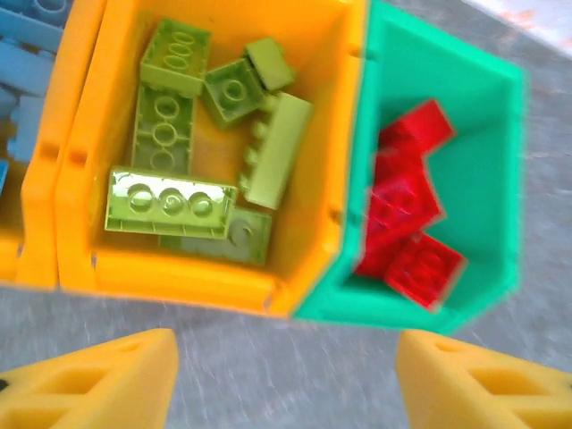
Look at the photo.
Between the surface at (268,392) and the green bin near (487,179), what's the distance? Use cm.
Answer:
20.1cm.
I need to know: is the green bin near (487,179) over 14cm from the camera?
Answer:
Yes.
Give the depth of the surface at (510,206) relative to the camera. Use cm.
Answer:
21.3cm.
Find the depth of the surface at (234,152). Use cm.
Answer:
23.3cm.
How much farther off is the surface at (268,392) than the surface at (409,332)? Use cm.
Answer:
14.3cm.
For the surface at (484,88) and the surface at (527,236), which is farther from the camera?
Answer:
The surface at (527,236).
What's the distance to the surface at (263,349) from the camera position? Use cm.
Answer:
23.1cm.
